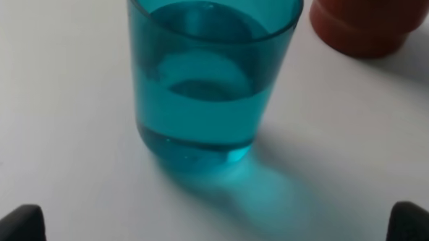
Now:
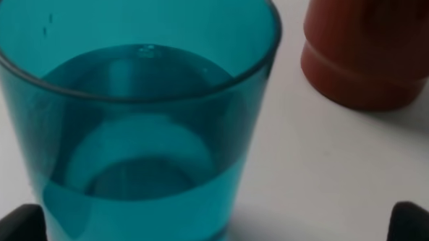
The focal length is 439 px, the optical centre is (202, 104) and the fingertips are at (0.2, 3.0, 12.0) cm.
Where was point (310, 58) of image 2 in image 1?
[317, 13]
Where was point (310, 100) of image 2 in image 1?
[317, 48]
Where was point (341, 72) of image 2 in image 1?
[342, 25]
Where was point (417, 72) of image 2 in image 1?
[403, 27]
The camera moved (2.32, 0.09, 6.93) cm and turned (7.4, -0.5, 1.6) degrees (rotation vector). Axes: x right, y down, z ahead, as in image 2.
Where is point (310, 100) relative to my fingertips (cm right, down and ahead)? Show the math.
Match in image 1: (317, 48)
Lens distortion: small
With the camera's turn undone = (317, 48) rotated by (-7.4, 0.5, -1.6) degrees = (319, 102)
Disparity in x = 319 - 310 = 9 px, too small to triangulate
Estimated depth ≈ 24.6 cm
Right of the camera = (x - centre x) · depth / focal length = (310 - 202) · 24.6 / 439 = 6.1 cm
Down from the camera = (y - centre y) · depth / focal length = (100 - 104) · 24.6 / 439 = -0.2 cm
From the fingertips = (right, down, depth) - fingertips = (6.1, -0.2, 24.6) - (0.2, 3.0, 12.0) = (5.9, -3.2, 12.6) cm
Would the fingertips close on that exact spot? no
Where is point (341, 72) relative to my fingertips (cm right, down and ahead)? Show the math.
Match in image 1: (342, 25)
Lens distortion: small
With the camera's turn undone = (342, 25) rotated by (-7.4, 0.5, -1.6) degrees = (343, 79)
Disparity in y = 79 - 72 = 7 px, too small to triangulate
Estimated depth ≈ 23.4 cm
Right of the camera = (x - centre x) · depth / focal length = (341 - 202) · 23.4 / 439 = 7.4 cm
Down from the camera = (y - centre y) · depth / focal length = (72 - 104) · 23.4 / 439 = -1.7 cm
From the fingertips = (right, down, depth) - fingertips = (7.4, -1.7, 23.4) - (0.2, 3.0, 12.0) = (7.2, -4.7, 11.4) cm
Would the fingertips close on that exact spot? no
